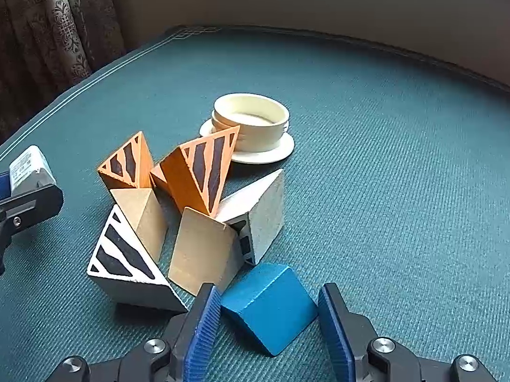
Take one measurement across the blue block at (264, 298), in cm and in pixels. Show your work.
Real span ≈ 3.5 cm
Edge pixels: (243, 276), (298, 334)
Apparent span = sqrt((298 - 243)^2 + (334 - 276)^2) = 80 px
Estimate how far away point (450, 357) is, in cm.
10.5
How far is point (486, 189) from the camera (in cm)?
16.9
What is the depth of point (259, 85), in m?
0.271
